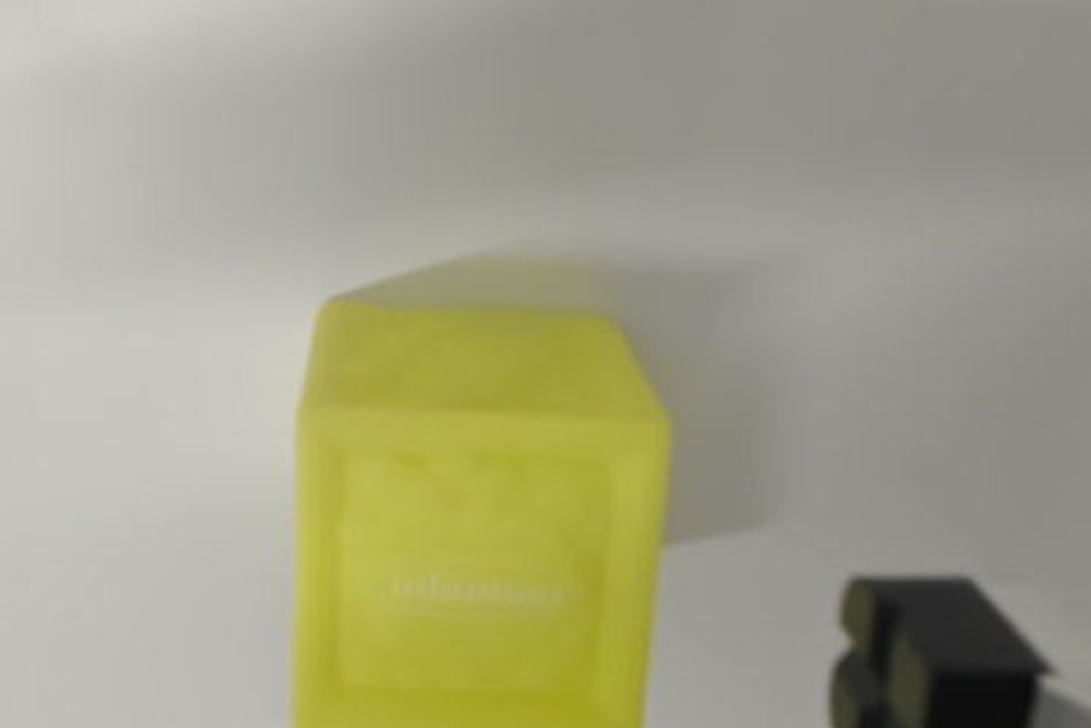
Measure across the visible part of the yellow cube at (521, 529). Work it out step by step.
True size ≈ 5.3 cm
Opposite edges: (299, 519), (659, 536)
Apparent size = √((659 - 299)² + (536 - 519)²) = 360 px
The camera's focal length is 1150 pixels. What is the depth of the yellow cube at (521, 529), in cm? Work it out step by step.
Distance = focal length × true size / apparent size = 1150 × 5.3 / 360 = 16.9 cm
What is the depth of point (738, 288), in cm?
21.3
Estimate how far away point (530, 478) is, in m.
0.168
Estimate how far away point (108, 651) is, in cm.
23.6
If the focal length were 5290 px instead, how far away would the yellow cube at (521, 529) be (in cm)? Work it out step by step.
Distance = focal length × true size / apparent size = 5290 × 5.3 / 360 = 77.9 cm
